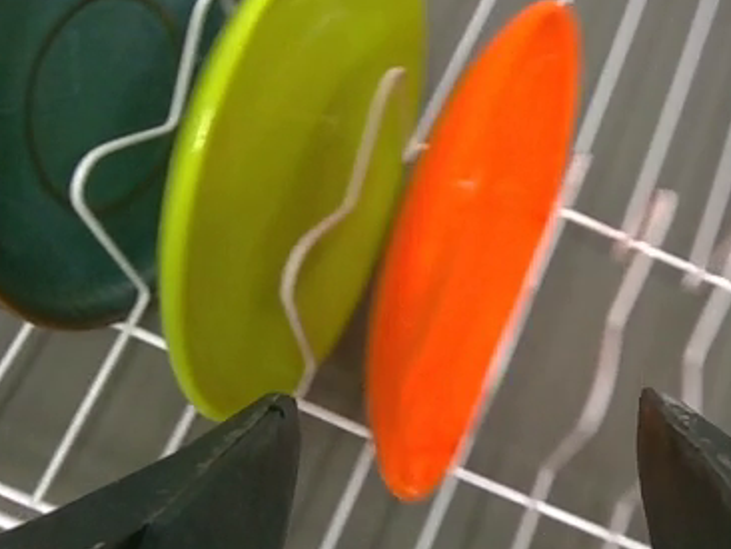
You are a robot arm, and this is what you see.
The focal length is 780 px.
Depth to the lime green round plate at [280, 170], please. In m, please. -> 0.218
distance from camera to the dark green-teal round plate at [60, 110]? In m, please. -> 0.225
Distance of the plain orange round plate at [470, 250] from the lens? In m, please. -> 0.210
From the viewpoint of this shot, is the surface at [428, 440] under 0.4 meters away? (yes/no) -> Yes
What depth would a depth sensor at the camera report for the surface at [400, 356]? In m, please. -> 0.202
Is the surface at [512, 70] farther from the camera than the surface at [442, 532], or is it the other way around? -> surface at [442, 532]
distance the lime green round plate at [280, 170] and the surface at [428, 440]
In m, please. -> 0.086
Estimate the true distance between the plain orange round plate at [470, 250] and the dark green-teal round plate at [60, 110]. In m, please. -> 0.118
